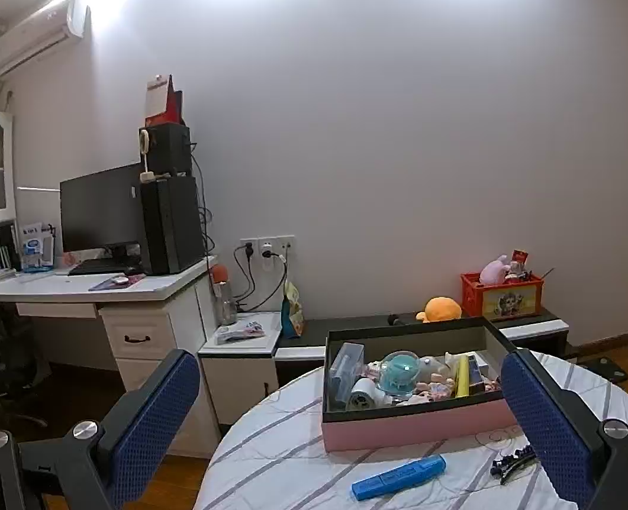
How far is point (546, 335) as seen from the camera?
117.8cm

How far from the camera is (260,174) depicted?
5.066 ft

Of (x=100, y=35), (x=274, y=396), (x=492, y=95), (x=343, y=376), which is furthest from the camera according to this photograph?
(x=100, y=35)

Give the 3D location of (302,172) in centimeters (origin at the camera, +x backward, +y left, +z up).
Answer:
(-152.5, 5.3, 35.0)

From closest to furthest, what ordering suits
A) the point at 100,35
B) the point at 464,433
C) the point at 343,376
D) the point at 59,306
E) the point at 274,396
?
the point at 464,433 < the point at 343,376 < the point at 274,396 < the point at 59,306 < the point at 100,35

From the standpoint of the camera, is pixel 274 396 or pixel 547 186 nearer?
pixel 274 396

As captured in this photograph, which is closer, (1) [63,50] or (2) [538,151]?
(2) [538,151]

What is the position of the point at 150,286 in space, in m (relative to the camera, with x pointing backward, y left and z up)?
(-1.159, 0.561, -0.109)

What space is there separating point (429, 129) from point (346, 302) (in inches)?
33.19

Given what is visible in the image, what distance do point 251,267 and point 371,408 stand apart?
1.25 metres

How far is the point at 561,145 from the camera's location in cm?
138.4

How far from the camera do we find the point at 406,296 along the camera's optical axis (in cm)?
158.5

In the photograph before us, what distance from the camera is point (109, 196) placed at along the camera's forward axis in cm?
146.1

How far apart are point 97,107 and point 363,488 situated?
6.570 feet

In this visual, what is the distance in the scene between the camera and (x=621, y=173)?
1.36m

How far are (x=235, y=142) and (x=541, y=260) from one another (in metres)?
1.52

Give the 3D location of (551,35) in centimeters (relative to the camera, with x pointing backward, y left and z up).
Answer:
(-127.4, -115.5, 109.7)

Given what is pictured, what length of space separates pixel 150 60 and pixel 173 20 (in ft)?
0.76

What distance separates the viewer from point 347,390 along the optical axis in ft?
1.48

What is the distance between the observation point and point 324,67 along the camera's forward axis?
1.43 m

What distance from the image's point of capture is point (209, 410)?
1.32 m

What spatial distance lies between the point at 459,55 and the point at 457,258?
92.6cm

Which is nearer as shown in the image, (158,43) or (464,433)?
(464,433)
